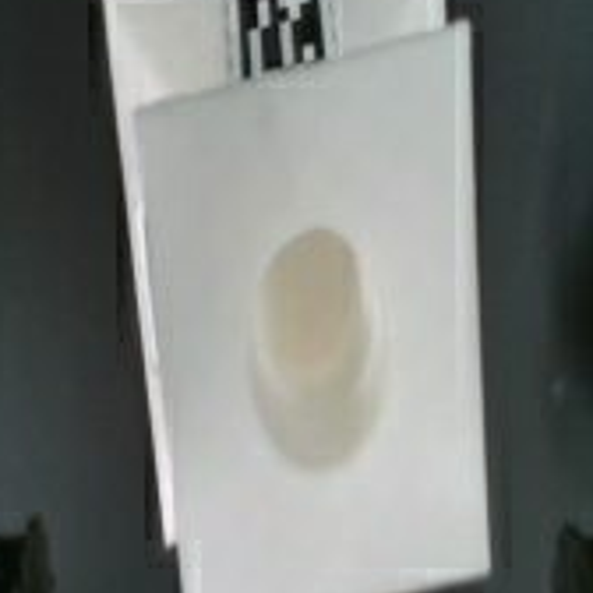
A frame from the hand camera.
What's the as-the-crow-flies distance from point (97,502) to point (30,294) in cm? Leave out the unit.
4
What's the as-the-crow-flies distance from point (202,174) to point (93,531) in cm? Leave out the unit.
10
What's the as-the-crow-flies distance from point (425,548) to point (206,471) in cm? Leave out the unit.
4
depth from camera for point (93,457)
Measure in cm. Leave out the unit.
16
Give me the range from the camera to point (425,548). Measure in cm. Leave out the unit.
10
